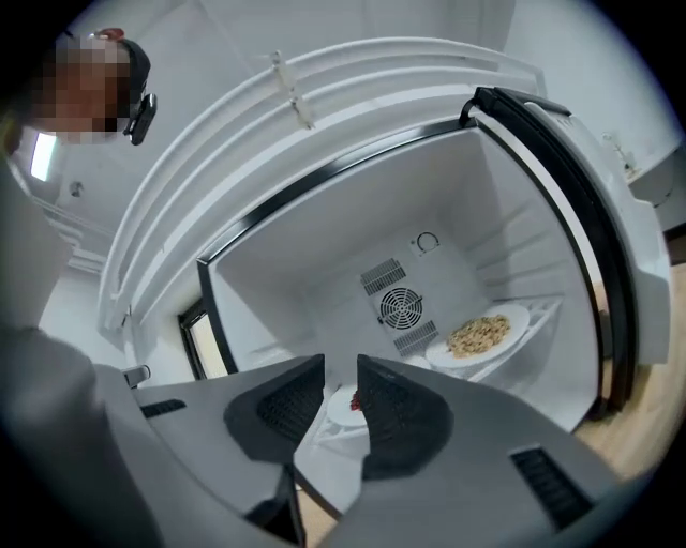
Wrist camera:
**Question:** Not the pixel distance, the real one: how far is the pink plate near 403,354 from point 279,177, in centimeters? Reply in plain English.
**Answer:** This image doesn't seem to have a pink plate in it.

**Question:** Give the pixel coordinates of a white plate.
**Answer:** 479,335

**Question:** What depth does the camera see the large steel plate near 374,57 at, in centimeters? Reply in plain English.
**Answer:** I don't see any large steel plate in this image.

